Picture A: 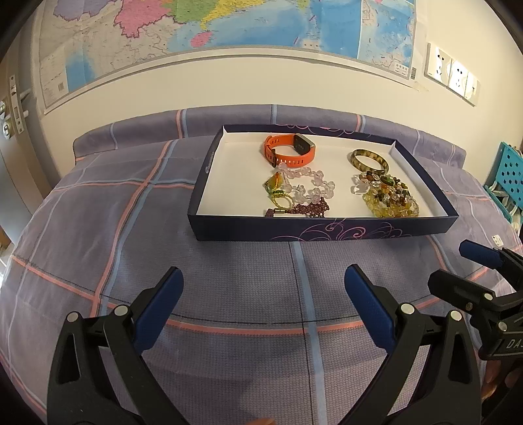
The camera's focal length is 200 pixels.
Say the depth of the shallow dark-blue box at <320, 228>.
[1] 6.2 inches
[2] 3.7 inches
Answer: 1
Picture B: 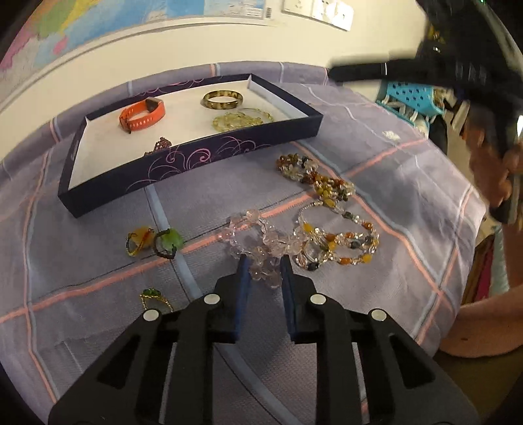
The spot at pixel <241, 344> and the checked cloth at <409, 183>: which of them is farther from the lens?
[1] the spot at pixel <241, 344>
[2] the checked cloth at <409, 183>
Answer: 2
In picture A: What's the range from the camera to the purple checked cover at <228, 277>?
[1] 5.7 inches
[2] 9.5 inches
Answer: 1
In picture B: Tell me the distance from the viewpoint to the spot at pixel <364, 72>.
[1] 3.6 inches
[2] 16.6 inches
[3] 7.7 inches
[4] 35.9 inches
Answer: 1
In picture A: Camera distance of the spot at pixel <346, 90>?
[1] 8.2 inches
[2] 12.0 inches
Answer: 2
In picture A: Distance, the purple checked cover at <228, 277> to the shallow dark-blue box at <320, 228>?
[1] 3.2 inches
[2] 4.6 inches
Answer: 1
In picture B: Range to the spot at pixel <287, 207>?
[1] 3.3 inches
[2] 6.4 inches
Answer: 2
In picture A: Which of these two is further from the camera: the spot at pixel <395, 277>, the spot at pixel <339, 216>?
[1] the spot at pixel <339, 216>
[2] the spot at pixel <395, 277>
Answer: 1
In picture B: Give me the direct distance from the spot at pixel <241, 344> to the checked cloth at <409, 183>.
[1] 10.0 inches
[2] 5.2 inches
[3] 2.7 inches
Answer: 1
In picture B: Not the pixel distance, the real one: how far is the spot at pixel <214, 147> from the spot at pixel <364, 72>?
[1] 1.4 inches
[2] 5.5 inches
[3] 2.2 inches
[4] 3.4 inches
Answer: 2
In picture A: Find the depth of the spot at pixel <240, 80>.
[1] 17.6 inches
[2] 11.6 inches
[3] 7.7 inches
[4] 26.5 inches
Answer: 2
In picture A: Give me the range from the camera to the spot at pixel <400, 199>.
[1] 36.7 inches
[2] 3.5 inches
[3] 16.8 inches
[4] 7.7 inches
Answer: 4
